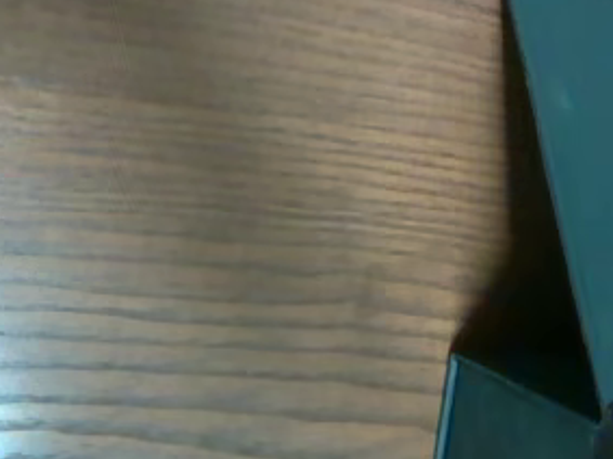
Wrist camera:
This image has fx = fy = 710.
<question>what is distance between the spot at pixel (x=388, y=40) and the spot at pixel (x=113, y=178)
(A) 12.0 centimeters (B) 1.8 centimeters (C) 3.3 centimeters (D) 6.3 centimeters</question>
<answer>A</answer>
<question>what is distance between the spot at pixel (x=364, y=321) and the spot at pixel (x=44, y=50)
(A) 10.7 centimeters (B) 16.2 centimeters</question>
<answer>B</answer>
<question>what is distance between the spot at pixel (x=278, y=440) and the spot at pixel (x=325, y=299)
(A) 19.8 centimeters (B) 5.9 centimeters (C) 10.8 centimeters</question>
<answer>B</answer>
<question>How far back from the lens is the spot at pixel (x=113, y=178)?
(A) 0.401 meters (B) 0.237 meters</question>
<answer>B</answer>
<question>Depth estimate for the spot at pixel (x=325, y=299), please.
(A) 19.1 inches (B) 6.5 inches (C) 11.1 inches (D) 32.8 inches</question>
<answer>C</answer>
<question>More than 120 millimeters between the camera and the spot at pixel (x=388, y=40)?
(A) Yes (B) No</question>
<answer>A</answer>
